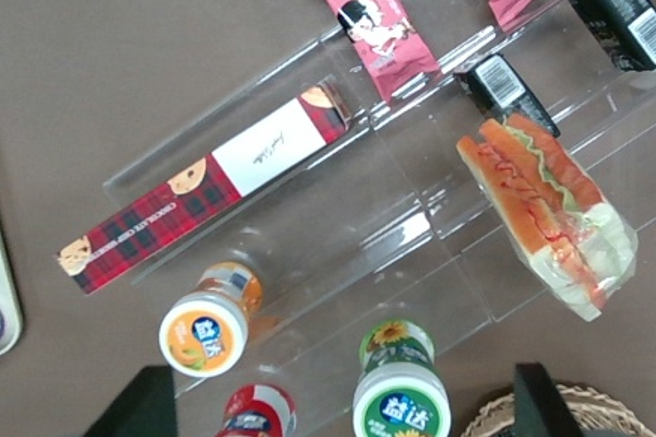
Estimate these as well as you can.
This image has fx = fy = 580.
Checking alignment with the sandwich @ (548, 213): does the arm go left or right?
Right
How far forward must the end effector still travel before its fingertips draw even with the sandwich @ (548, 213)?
14.2 cm
